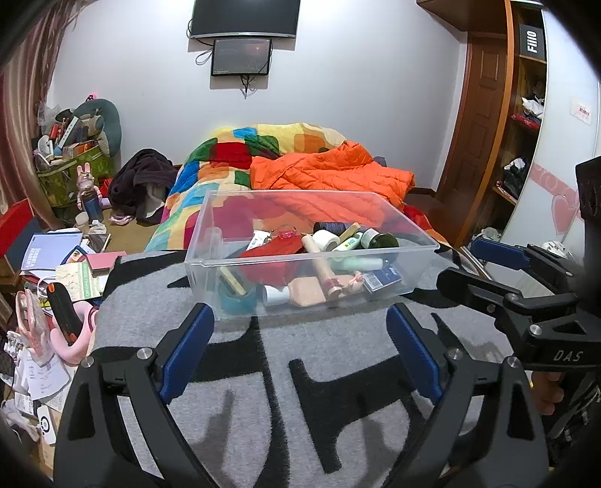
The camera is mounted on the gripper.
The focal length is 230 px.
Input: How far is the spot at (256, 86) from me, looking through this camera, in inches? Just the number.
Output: 53.4
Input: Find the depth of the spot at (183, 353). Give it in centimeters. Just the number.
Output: 7.2
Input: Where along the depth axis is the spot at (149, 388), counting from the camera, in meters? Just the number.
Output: 0.048
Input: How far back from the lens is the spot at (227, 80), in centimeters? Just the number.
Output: 126.9
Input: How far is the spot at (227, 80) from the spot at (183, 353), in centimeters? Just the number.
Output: 174.7
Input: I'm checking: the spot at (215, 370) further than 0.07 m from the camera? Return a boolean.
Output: True
